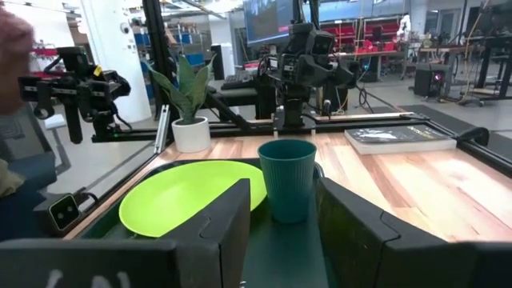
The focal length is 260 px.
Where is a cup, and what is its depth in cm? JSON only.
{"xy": [286, 180], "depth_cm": 33.9}
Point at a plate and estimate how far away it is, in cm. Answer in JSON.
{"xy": [177, 192], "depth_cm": 48.1}
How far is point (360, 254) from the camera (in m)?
0.066
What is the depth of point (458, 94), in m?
4.351
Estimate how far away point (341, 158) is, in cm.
58.1
